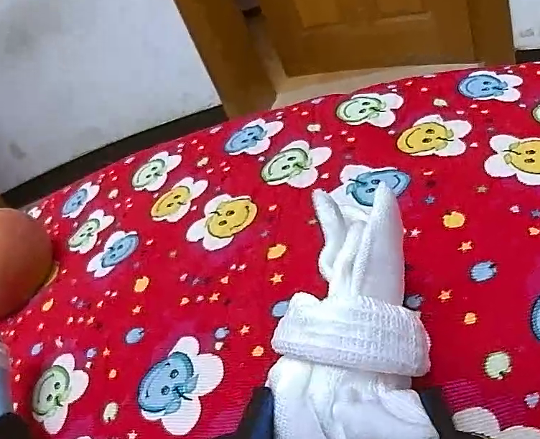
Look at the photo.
1. Looking at this photo, is point (36,385) or point (412,315) farther from where the picture was taken?
a. point (412,315)
b. point (36,385)
b
2. What's the distance to point (382,97) from the camera position?
a. 25.0 cm
b. 37.4 cm
c. 11.2 cm
d. 16.7 cm
a
3. Measure point (300,190) to point (36,385), straight line.
a. 16.3 cm
b. 31.6 cm
a
